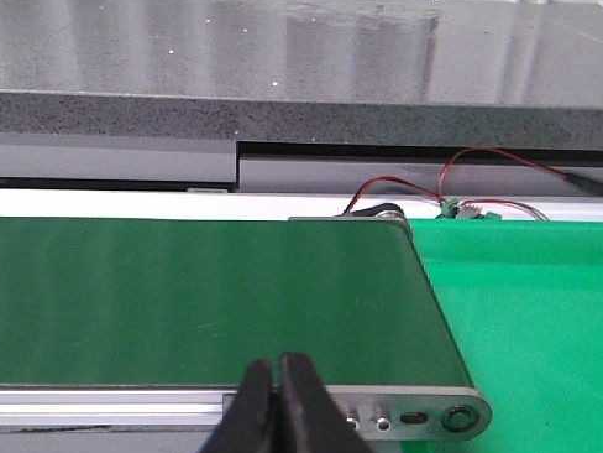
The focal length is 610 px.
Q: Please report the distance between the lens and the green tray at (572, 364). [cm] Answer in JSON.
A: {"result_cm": 38.3}
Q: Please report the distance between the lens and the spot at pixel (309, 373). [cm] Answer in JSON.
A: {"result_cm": 10.5}
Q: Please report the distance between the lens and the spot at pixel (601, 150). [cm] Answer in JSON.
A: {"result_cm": 56.2}
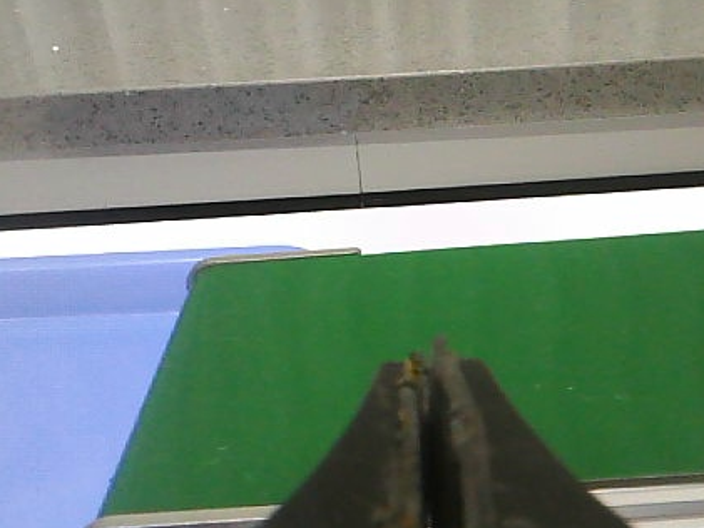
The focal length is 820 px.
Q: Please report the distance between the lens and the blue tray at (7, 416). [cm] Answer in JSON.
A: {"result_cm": 40.6}
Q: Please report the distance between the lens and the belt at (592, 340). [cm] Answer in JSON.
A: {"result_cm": 30.6}
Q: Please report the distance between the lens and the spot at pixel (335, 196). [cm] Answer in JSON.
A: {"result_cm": 56.6}
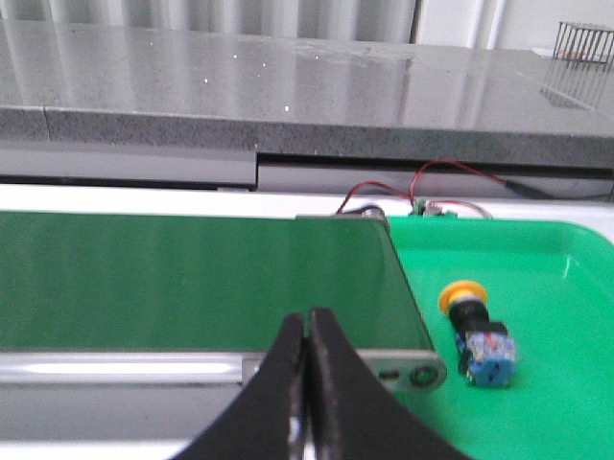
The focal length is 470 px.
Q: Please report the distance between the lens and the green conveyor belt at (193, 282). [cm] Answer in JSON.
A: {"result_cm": 31.3}
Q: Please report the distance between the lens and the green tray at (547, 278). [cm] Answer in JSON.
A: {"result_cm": 45.5}
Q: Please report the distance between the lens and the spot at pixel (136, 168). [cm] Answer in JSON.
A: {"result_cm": 55.9}
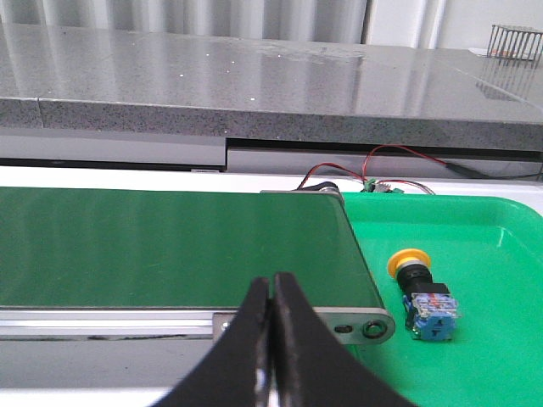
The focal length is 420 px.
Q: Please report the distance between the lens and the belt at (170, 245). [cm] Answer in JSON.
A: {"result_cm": 31.5}
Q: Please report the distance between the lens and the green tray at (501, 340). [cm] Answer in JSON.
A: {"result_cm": 33.5}
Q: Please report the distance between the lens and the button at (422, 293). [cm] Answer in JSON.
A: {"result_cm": 33.7}
